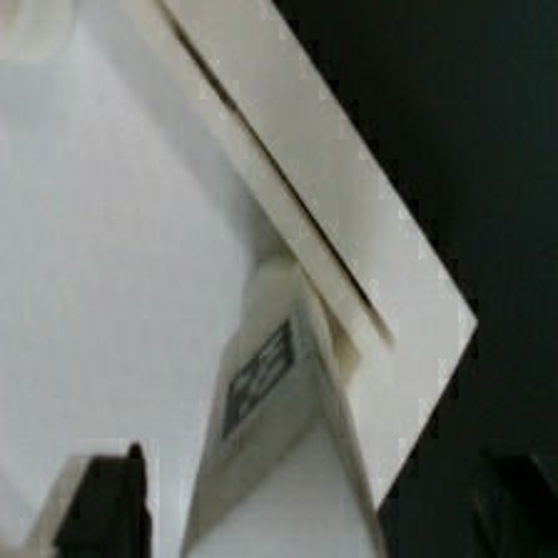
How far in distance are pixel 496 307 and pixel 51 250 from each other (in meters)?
0.176

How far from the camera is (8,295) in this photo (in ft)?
0.500

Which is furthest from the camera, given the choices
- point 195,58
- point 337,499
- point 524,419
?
point 524,419

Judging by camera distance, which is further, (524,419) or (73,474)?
(524,419)

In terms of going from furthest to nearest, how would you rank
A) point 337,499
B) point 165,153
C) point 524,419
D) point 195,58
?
1. point 524,419
2. point 165,153
3. point 195,58
4. point 337,499

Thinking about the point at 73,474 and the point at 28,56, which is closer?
the point at 73,474

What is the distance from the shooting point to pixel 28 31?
0.390ft

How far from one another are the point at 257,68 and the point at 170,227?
54 mm

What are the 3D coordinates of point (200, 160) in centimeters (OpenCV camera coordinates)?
(-3.1, -2.4, 14.7)

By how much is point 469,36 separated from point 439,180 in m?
0.031

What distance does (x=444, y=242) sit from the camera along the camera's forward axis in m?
0.156

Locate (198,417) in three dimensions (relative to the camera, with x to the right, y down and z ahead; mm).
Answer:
(-35, 33, 161)

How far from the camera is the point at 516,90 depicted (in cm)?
14.9

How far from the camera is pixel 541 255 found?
0.158 meters

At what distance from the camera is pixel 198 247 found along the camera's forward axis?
0.152 meters

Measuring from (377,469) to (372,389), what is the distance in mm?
18

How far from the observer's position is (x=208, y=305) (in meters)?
0.155

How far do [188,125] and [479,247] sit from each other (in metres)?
0.116

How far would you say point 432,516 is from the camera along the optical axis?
0.173 metres

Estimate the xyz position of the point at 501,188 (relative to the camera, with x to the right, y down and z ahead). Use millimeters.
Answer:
(85, -19, 154)

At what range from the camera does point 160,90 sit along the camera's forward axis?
143 millimetres

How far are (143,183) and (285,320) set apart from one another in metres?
0.070

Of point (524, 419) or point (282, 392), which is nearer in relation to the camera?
point (282, 392)
